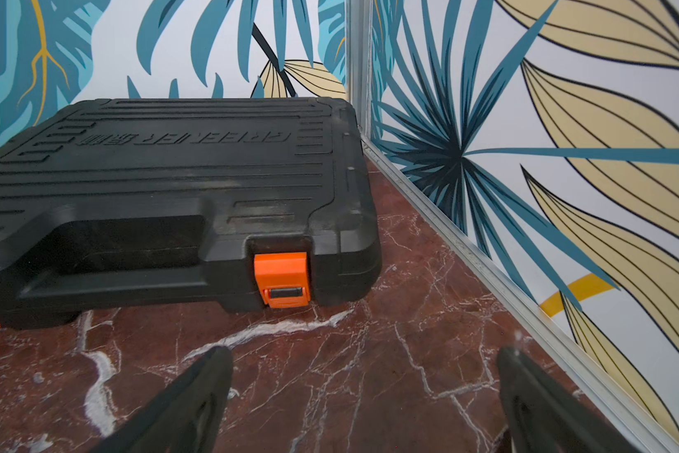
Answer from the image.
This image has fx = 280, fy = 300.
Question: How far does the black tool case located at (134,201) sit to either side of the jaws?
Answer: 18.0 centimeters left

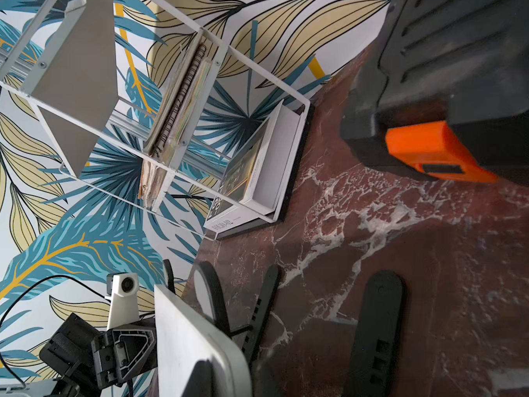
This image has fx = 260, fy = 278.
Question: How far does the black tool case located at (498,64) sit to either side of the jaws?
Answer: 10.1 centimeters right

